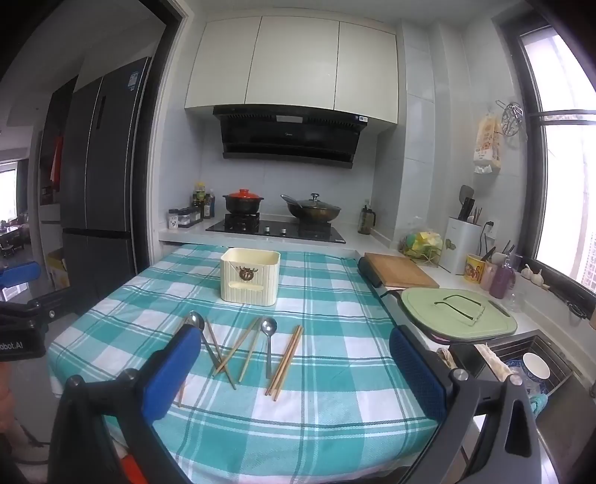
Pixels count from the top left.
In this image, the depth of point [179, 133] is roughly 42.2 inches.
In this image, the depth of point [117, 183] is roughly 36.3 inches.
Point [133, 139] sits 33.4 inches from the camera.
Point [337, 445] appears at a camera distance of 9.8 inches.
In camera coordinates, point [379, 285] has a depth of 28.1 inches.
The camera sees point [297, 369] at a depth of 16.1 inches.
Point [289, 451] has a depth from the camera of 9.4 inches.
